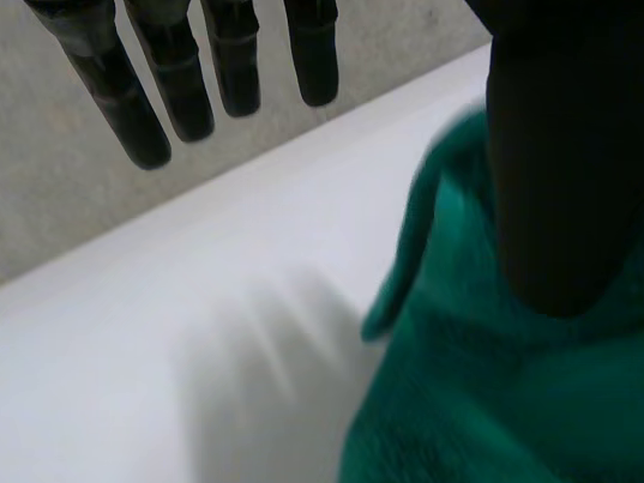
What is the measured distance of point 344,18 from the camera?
0.651 meters

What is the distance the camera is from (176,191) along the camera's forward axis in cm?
63.7

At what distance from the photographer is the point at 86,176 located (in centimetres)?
59.3

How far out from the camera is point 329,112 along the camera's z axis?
0.680 meters

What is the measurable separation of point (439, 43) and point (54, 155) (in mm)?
561

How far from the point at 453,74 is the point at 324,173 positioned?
0.285 m

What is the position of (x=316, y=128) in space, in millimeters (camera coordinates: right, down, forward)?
(-9, -163, 680)

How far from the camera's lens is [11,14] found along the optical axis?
20.34 inches

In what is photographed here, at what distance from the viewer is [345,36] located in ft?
2.161

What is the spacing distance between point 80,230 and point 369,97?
1.454 feet

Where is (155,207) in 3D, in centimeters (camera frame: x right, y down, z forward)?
(-22.5, -4.5, 63.3)

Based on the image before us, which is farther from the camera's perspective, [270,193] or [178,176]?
[178,176]

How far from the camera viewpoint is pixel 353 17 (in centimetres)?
65.4

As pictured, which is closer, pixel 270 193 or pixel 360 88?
pixel 270 193

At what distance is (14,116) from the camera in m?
0.546

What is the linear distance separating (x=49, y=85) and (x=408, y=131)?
42.2 cm
